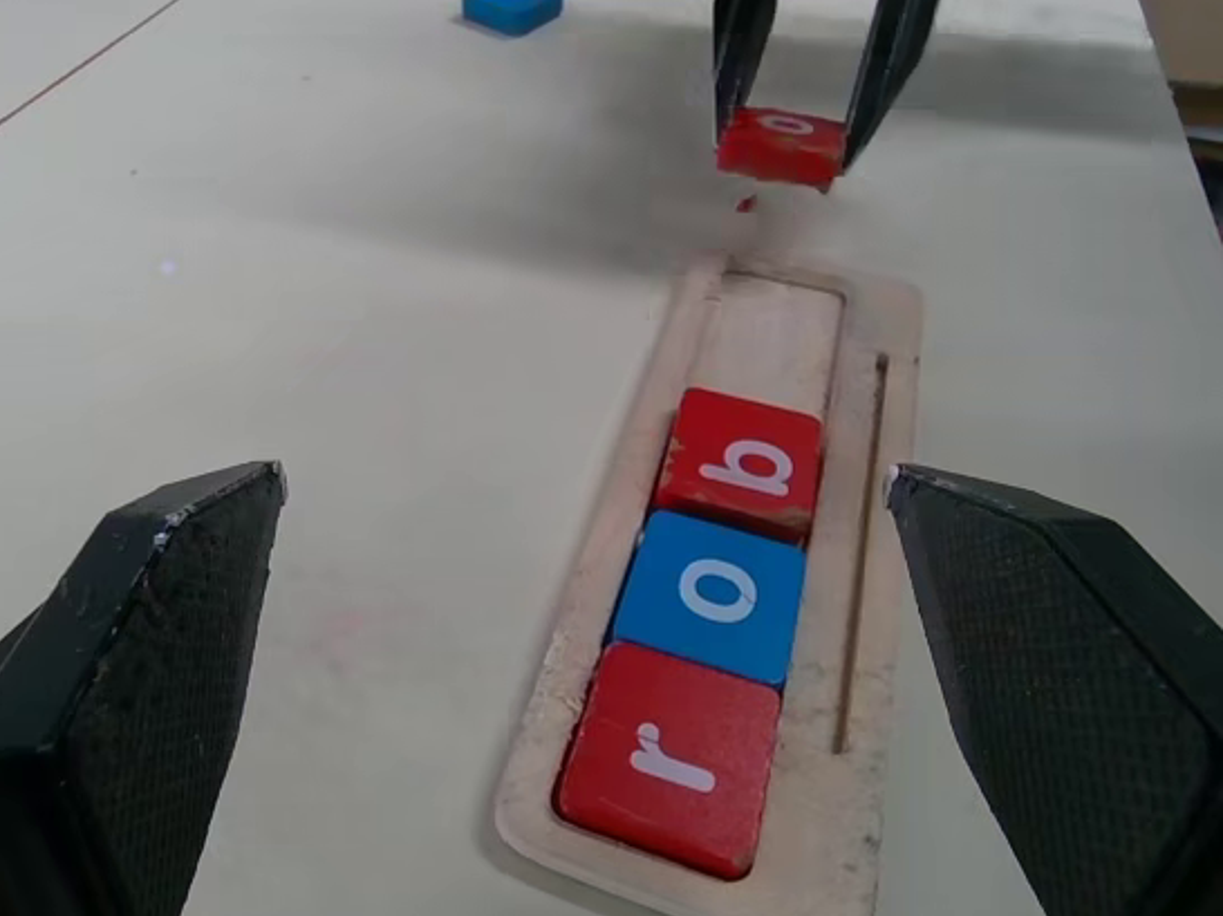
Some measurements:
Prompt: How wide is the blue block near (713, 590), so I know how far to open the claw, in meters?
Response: 0.031 m

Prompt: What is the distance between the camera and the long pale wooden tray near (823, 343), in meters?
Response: 0.221 m

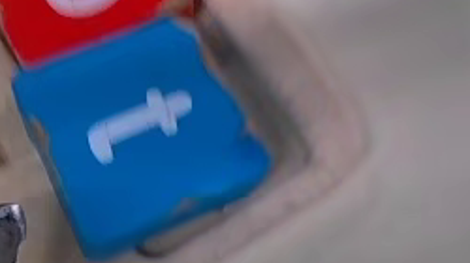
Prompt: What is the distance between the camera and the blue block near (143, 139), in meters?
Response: 0.111 m

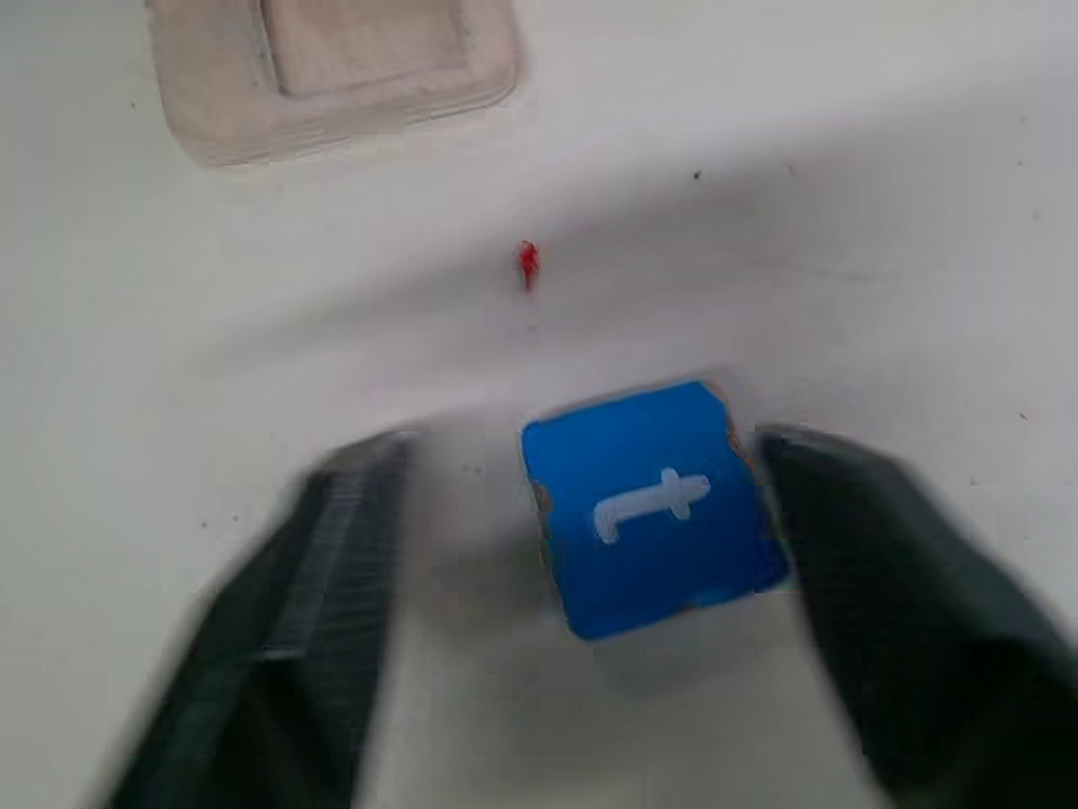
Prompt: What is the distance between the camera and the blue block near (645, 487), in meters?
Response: 0.099 m

